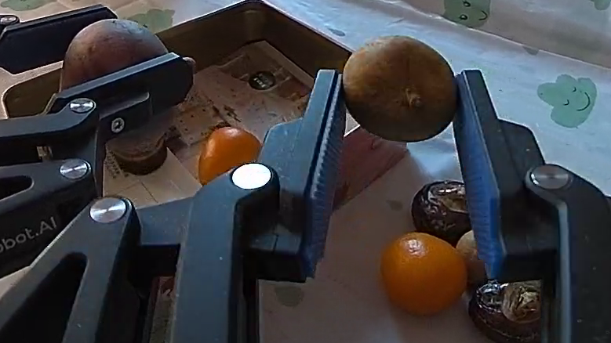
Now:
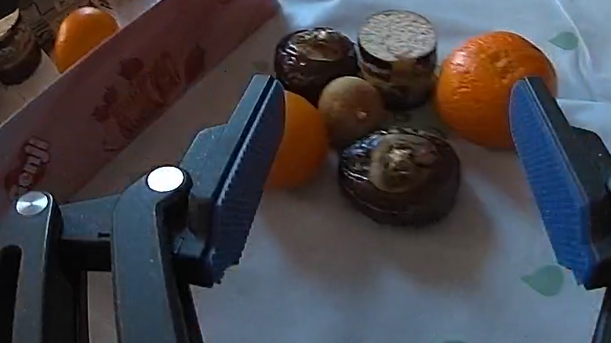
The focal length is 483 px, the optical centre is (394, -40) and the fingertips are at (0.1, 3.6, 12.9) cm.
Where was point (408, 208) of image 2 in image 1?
[530, 335]
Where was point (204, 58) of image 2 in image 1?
[346, 191]
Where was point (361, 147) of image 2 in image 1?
[493, 286]
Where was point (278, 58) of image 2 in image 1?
[419, 204]
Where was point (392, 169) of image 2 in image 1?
[524, 306]
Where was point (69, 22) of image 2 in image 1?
[218, 138]
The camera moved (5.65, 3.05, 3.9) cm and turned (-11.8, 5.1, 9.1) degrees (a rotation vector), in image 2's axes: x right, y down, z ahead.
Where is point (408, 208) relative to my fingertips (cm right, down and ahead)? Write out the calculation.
Match in image 1: (530, 335)
Lens distortion: too large to triangulate
Depth by eye ≈ 13.9 cm
Right of the camera ≈ 0.4 cm
Down from the camera ≈ 7.9 cm
From the fingertips = (right, down, depth) − fingertips = (0.4, 7.9, 13.9) − (0.1, 3.6, 12.9) = (0.3, 4.3, 1.0) cm
Between the fingers? no
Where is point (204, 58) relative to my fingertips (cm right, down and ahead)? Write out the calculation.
Match in image 1: (346, 191)
Lens distortion: too large to triangulate
Depth by eye ≈ 20.6 cm
Right of the camera ≈ -8.7 cm
Down from the camera ≈ 4.5 cm
From the fingertips = (right, down, depth) − fingertips = (-8.7, 4.5, 20.6) − (0.1, 3.6, 12.9) = (-8.8, 0.9, 7.7) cm
Between the fingers? no
